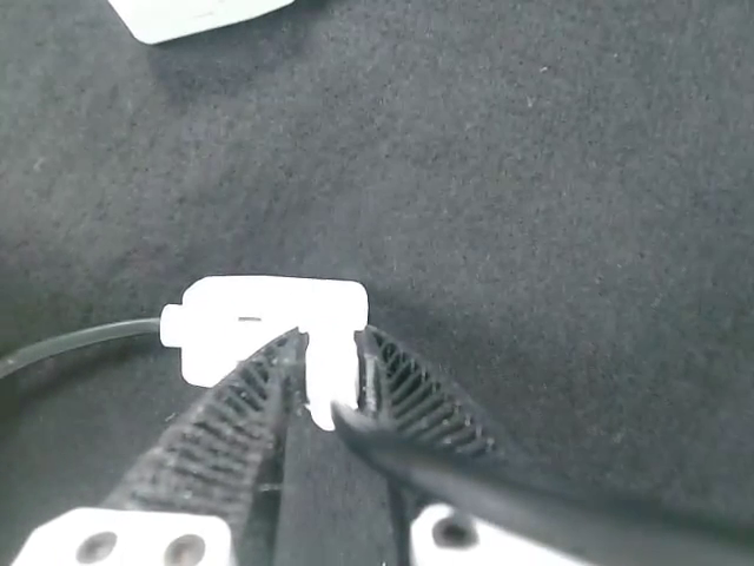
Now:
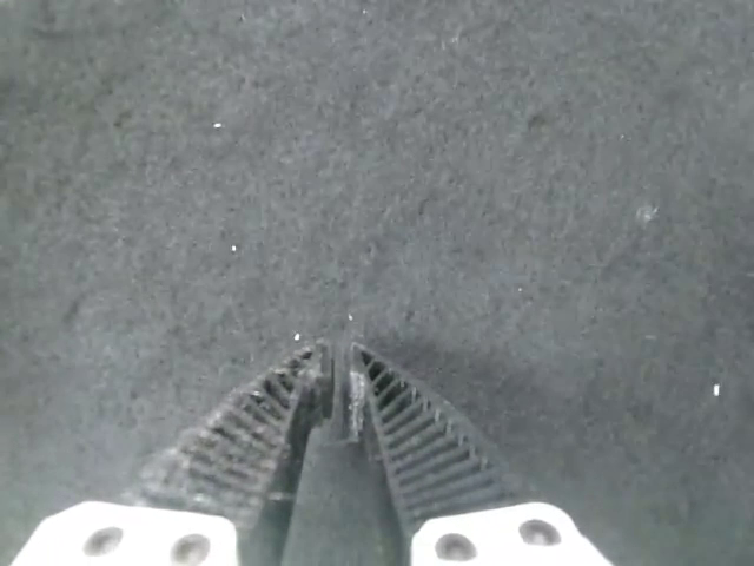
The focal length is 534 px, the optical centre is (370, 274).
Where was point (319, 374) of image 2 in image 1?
moved
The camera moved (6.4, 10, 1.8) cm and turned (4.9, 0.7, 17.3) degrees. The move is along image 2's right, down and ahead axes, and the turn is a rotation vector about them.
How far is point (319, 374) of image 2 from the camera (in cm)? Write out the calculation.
In image 1: it moved, so can't triangulate
Depth: about 11.6 cm
